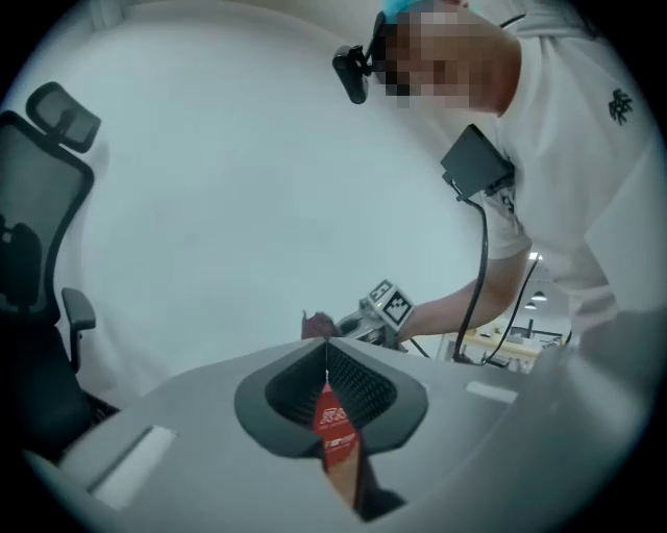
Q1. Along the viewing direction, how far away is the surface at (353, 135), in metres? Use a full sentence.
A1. From the lens, the surface at (353, 135) is about 0.677 metres away.

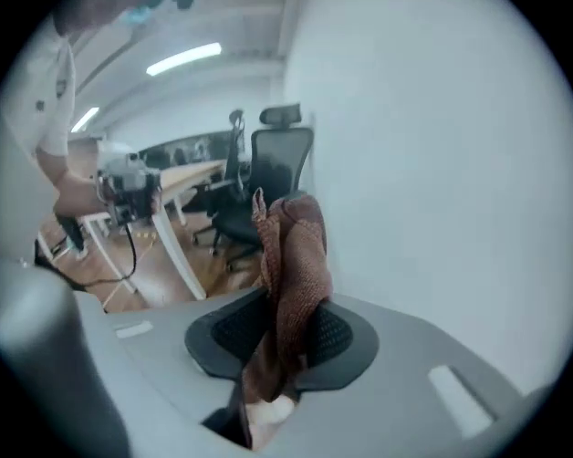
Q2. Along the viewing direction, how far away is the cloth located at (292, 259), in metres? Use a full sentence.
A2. From the lens, the cloth located at (292, 259) is about 0.094 metres away.

